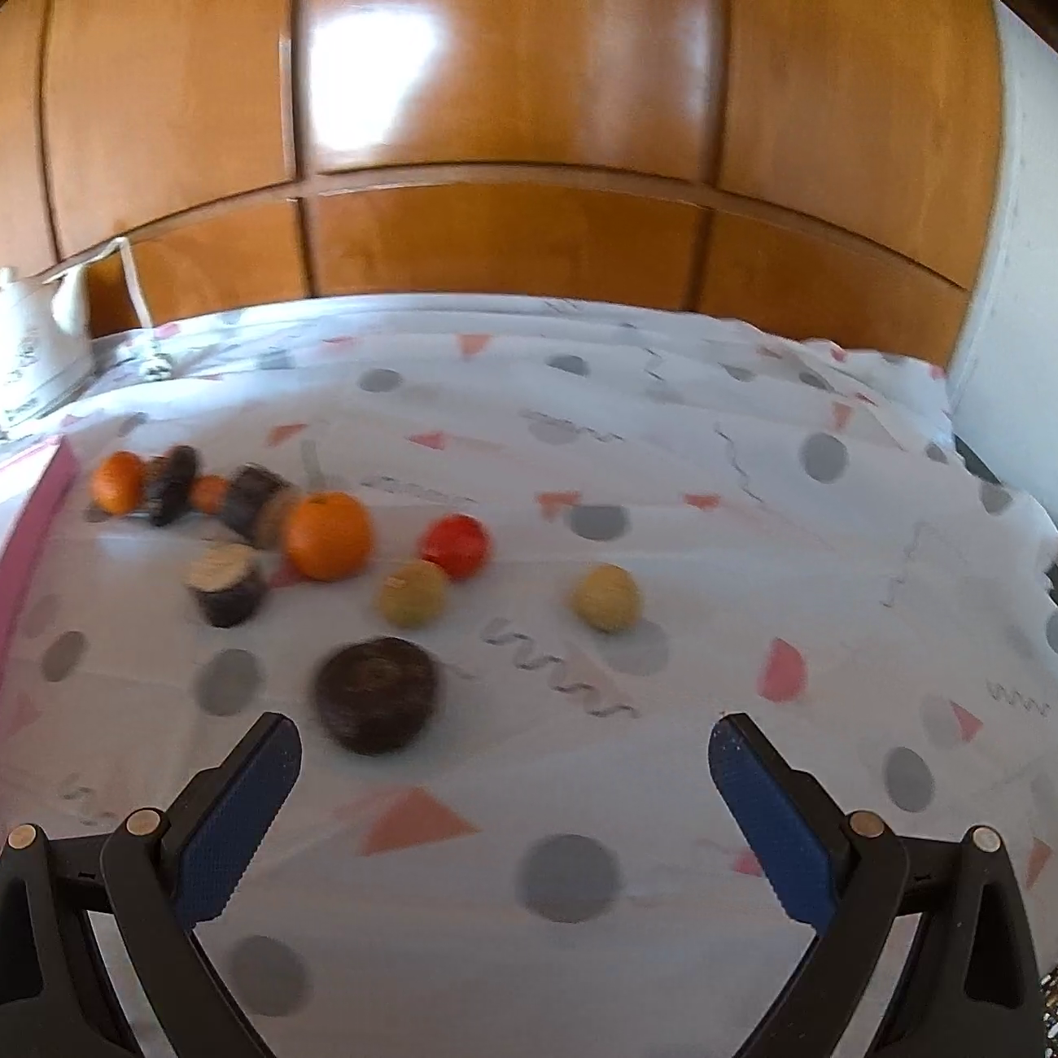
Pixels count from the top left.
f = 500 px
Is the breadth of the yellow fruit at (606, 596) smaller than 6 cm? Yes
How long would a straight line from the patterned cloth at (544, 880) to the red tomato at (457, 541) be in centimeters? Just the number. 13.5
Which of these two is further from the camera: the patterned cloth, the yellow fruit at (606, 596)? yellow fruit
